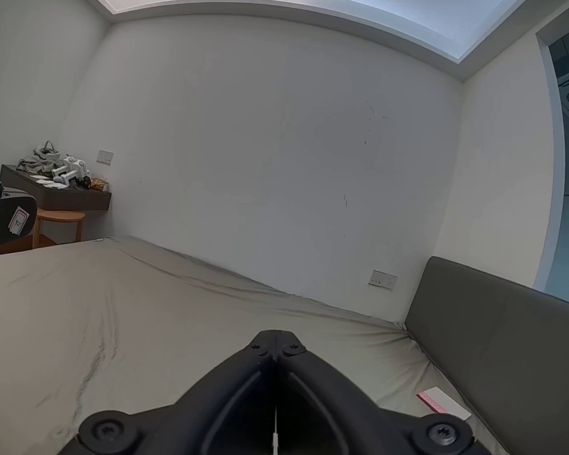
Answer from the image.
Q1. Report the depth value at point (137, 143). I need it in cm. Answer in JSON.
A1. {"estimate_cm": 149}

Q2. Depth comparison between point (437, 123) and point (134, 409): which is farther? Answer in JSON.
A2. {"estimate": "point (437, 123)"}

Q3. From where this photo was taken, how far away is point (199, 209) in cm? Answer in JSON.
A3. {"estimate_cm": 148}

Q4. From this vantage point, how far off is point (161, 256) in cm? Answer in JSON.
A4. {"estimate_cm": 134}

Q5. Report the point-to-point distance between point (280, 212) and point (137, 143). I need it in cm. Answer in JSON.
A5. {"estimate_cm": 117}

